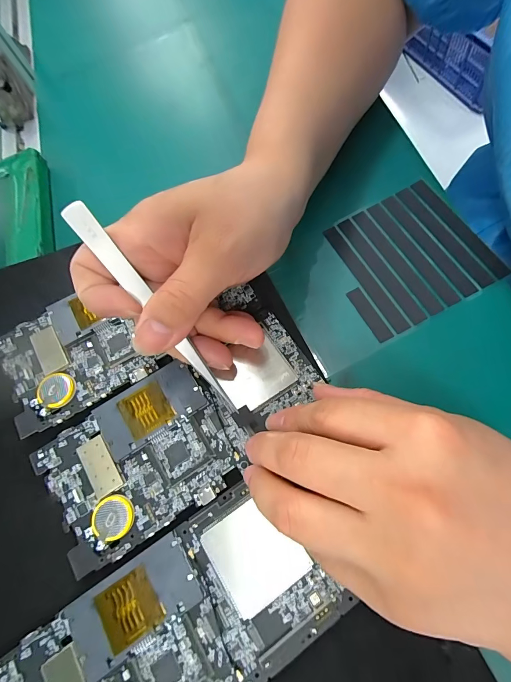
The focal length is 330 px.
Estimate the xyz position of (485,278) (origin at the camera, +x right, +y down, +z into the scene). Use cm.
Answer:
(14.6, -4.0, 20.9)

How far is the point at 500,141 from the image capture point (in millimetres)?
193

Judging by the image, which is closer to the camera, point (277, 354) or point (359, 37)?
point (277, 354)

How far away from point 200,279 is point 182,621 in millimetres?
154

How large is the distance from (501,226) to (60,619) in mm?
380

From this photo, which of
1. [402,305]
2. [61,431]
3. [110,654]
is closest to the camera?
[110,654]

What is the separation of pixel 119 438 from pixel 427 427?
149 millimetres

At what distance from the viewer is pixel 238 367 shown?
0.650ft

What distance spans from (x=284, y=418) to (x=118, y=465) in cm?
9.3

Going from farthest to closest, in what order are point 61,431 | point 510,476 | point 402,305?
point 402,305 → point 61,431 → point 510,476

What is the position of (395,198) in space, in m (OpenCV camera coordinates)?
(0.102, -0.103, 0.240)

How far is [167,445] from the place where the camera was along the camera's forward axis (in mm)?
180

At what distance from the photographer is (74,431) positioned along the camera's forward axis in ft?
0.60

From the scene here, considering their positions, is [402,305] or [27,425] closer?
[27,425]

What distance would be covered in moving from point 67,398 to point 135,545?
8.7cm

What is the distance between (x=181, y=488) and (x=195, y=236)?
12.7cm

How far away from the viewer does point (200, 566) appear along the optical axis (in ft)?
0.52

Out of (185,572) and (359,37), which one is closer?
(185,572)

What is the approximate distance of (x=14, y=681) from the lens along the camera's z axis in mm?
142

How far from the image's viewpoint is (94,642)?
145mm

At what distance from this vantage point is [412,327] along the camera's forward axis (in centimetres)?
20.6

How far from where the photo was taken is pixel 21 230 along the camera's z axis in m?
0.28

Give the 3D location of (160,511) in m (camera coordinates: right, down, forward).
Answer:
(-0.048, 0.087, 0.169)
